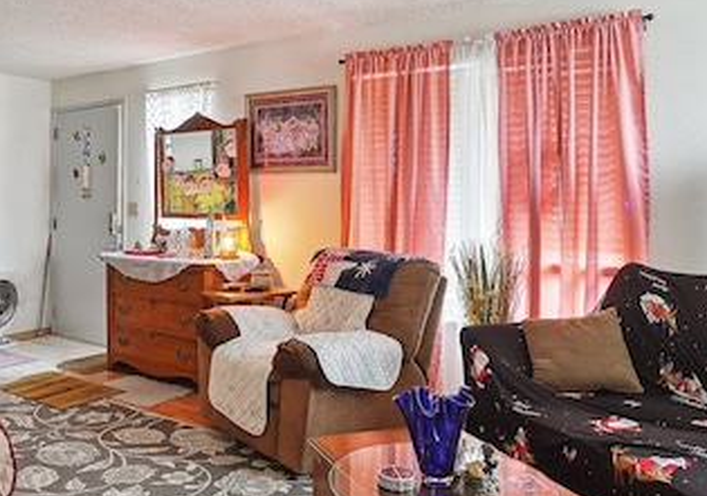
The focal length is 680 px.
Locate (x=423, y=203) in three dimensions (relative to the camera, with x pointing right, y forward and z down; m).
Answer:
(0.39, 4.10, -0.28)

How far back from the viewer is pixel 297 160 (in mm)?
4637

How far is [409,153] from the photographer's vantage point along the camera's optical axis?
4146 millimetres

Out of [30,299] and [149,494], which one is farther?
[30,299]

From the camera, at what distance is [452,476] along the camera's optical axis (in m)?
2.06

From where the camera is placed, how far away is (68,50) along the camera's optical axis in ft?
15.4

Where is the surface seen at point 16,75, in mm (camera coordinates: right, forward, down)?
(-3024, 5631, -1543)

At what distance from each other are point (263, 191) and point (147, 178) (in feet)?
3.91

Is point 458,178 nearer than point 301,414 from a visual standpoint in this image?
No

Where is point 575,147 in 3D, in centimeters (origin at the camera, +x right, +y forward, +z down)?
(112, 370, -54)

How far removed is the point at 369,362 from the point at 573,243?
125 centimetres

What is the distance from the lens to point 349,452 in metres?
2.32

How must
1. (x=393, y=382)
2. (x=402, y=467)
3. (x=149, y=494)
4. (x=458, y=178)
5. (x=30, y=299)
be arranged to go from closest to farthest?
1. (x=402, y=467)
2. (x=149, y=494)
3. (x=393, y=382)
4. (x=458, y=178)
5. (x=30, y=299)

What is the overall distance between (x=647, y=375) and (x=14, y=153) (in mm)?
5173

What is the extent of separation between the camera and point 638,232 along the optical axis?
3578 mm

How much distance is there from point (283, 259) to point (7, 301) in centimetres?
259

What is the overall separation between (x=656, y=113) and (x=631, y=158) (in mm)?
252

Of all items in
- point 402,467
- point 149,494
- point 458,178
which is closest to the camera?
point 402,467

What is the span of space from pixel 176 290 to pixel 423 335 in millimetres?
1821

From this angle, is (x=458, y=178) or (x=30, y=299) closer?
(x=458, y=178)

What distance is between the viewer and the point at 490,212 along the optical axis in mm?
4000

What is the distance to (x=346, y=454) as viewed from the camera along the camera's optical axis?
2.30m

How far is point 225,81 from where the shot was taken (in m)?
4.93
